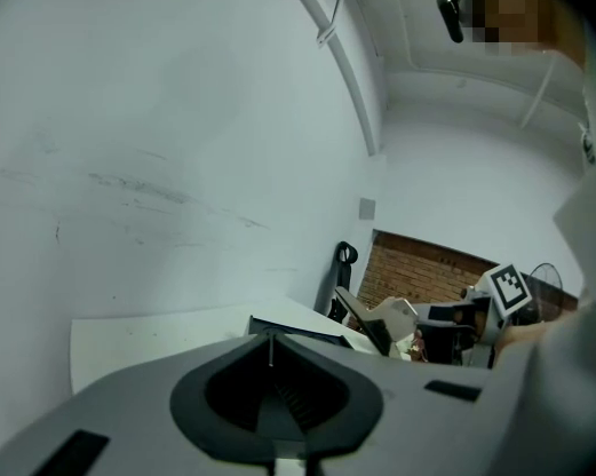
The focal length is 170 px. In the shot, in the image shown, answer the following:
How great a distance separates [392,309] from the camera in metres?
0.22

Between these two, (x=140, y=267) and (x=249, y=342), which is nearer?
(x=249, y=342)

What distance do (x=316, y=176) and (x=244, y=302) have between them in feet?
2.18

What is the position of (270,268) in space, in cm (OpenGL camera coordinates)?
(-10.9, -12.3, -68.2)

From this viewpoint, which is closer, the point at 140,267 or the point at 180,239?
the point at 140,267

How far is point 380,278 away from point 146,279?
198.6 cm

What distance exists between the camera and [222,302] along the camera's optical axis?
1.630 ft

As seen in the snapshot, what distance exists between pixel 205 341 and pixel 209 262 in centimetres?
20.9

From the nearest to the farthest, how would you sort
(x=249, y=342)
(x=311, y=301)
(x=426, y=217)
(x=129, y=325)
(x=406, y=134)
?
1. (x=249, y=342)
2. (x=129, y=325)
3. (x=311, y=301)
4. (x=426, y=217)
5. (x=406, y=134)

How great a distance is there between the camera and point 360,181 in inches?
62.97

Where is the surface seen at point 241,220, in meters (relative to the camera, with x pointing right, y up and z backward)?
(-0.168, 0.055, -0.504)

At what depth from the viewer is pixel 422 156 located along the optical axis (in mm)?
1636

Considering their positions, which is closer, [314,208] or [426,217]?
[314,208]

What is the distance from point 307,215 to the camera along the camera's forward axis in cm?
84.3

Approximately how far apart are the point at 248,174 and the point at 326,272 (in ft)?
3.33

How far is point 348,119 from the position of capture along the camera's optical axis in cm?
107.2

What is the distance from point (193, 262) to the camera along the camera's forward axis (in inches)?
15.37

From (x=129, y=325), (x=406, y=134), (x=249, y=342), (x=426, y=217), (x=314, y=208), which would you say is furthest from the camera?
(x=406, y=134)

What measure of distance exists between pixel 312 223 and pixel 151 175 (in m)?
0.75

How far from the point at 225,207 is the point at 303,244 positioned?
50.5cm

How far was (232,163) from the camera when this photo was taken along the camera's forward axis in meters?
0.43

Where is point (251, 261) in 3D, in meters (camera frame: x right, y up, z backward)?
(-0.161, -0.081, -0.577)

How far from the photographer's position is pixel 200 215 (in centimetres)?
38.5
